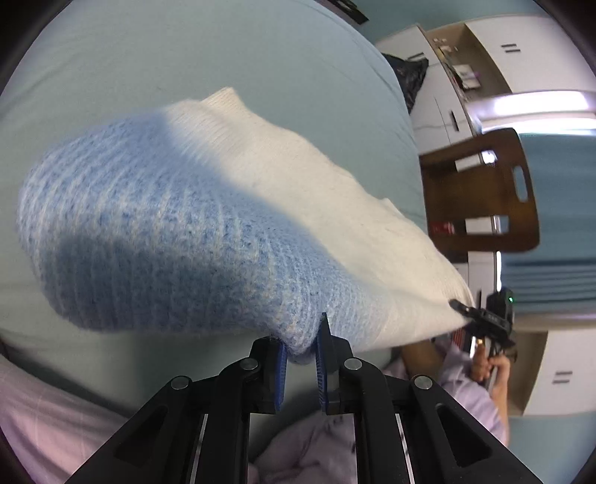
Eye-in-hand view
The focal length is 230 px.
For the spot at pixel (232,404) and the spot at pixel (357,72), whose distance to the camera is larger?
The spot at pixel (357,72).

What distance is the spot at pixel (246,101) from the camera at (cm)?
29.3 cm.

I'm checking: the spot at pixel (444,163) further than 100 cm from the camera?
No.

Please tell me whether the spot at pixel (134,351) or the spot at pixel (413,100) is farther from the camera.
The spot at pixel (413,100).

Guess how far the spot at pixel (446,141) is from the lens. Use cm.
104.2 cm.

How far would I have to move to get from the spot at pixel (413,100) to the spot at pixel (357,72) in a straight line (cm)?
89.6 cm.

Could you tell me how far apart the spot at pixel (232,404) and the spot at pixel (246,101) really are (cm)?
38.0 cm.

